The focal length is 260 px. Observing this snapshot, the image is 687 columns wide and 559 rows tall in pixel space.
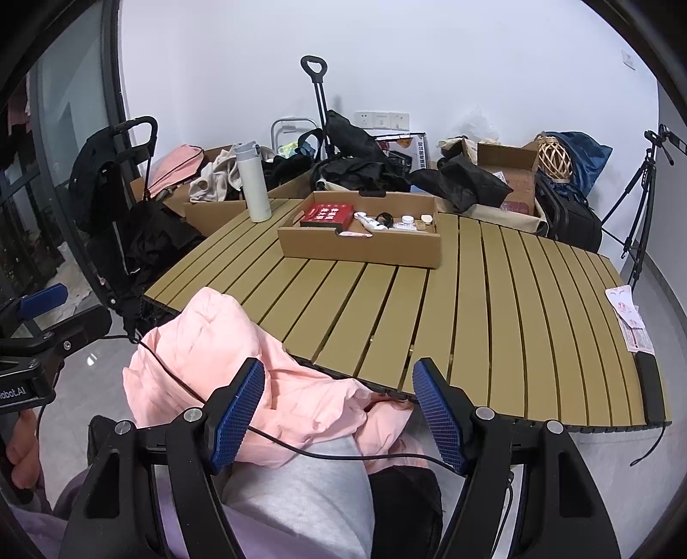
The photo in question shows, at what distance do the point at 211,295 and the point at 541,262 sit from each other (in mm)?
656

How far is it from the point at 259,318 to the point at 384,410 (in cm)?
24.2

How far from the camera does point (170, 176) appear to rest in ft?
3.89

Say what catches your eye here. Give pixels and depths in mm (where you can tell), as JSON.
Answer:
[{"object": "black cable", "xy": [314, 455]}, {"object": "cardboard tray", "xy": [361, 247], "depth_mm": 486}, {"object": "red box", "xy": [327, 215], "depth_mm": 605}, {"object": "white flask", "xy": [253, 187], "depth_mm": 637}]

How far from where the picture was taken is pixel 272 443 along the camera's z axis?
0.23 meters

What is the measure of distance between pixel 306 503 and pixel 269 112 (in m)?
1.55

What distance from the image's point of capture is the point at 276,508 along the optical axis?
18.7 centimetres

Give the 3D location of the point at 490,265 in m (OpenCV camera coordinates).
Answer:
(0.310, -0.053, 0.474)

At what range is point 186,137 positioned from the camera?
140.8 centimetres

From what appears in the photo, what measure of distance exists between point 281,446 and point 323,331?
0.19 m

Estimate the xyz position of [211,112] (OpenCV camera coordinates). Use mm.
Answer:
(-803, -1125, 1242)

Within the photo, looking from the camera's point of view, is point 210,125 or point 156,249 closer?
point 156,249

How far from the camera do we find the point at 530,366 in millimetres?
294

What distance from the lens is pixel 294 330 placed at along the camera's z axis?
39.1 centimetres

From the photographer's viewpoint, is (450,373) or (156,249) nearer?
(450,373)

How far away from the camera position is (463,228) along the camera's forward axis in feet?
1.95

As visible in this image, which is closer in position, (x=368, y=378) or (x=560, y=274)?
(x=368, y=378)

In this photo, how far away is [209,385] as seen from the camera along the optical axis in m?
0.26
